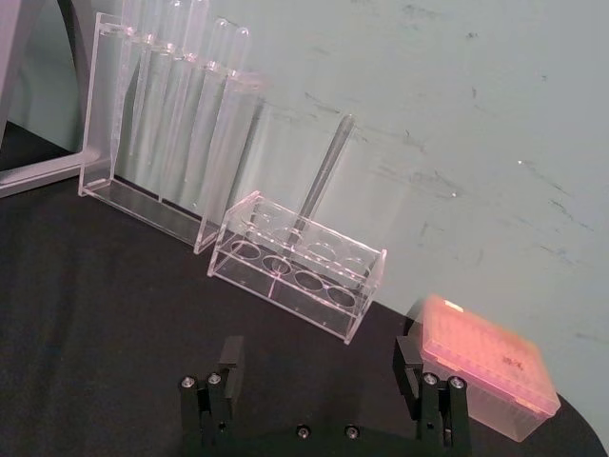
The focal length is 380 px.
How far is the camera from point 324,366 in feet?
1.046

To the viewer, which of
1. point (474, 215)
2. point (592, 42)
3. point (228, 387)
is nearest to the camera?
point (228, 387)

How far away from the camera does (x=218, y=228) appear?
1.400ft

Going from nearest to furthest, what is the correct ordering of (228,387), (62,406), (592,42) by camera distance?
(228,387) → (62,406) → (592,42)

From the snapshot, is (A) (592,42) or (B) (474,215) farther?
(B) (474,215)

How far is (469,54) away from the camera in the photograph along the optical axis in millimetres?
320

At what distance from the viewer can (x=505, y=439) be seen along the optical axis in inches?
12.63

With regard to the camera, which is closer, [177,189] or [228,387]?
[228,387]

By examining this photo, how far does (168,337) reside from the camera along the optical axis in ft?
0.938

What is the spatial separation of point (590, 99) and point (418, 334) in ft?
0.818

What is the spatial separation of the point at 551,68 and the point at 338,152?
194 millimetres

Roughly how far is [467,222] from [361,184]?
0.112m

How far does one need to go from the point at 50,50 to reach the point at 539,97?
52.7 cm

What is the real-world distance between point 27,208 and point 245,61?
25.3 centimetres

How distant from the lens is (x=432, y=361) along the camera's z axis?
320 millimetres

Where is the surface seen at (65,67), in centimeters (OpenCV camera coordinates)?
(-28.3, -19.3, 44.4)

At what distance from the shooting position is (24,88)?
47.5 cm

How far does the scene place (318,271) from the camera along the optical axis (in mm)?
416

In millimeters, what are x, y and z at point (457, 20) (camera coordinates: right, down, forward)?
(131, -176, 314)

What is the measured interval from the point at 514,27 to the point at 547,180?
13.5 centimetres

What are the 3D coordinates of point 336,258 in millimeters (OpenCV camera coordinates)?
(37, 32, 410)

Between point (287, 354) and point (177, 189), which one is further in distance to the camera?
point (177, 189)

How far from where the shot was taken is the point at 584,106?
0.310 metres
